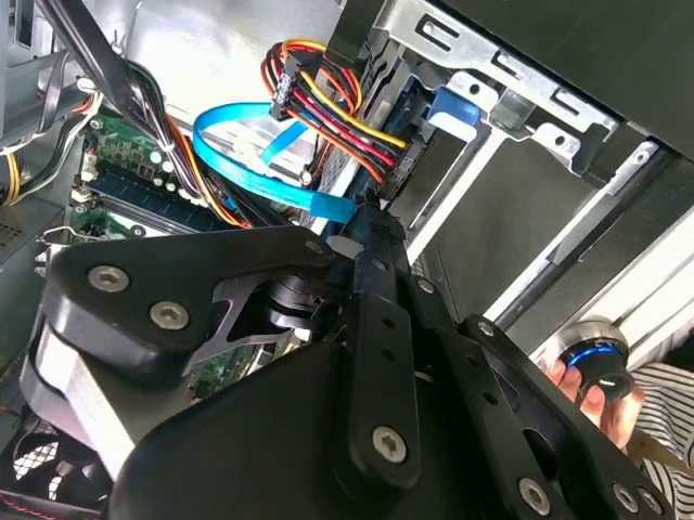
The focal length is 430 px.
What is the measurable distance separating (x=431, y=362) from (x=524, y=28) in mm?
90

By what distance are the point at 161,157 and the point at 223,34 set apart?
0.092 meters

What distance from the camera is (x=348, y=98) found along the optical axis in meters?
0.197

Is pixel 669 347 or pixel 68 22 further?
pixel 669 347

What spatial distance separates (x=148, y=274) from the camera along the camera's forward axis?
0.077m

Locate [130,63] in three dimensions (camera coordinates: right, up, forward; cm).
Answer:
(-11.6, 10.5, 23.0)

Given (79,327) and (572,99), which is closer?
(79,327)

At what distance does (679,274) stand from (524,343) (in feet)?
0.967

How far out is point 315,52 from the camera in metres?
0.154

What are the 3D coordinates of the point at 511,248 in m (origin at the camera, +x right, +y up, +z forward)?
(0.084, 0.005, 0.217)

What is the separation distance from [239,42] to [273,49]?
140mm

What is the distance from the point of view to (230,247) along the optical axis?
3.74 inches

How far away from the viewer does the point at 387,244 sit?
134 mm

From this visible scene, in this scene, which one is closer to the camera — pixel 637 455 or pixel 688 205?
pixel 688 205

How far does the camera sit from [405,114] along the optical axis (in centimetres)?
15.1

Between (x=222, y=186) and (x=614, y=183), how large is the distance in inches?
7.83

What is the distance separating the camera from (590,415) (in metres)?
0.375

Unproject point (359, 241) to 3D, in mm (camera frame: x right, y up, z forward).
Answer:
(5, 5, 134)

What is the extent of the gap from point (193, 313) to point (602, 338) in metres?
0.421

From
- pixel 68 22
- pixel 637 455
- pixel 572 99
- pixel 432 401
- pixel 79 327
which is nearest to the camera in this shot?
pixel 79 327

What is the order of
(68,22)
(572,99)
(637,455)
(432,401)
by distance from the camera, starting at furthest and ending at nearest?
(637,455) > (68,22) > (572,99) > (432,401)

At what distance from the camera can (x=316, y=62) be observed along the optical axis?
0.151m

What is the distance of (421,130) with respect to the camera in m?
0.149
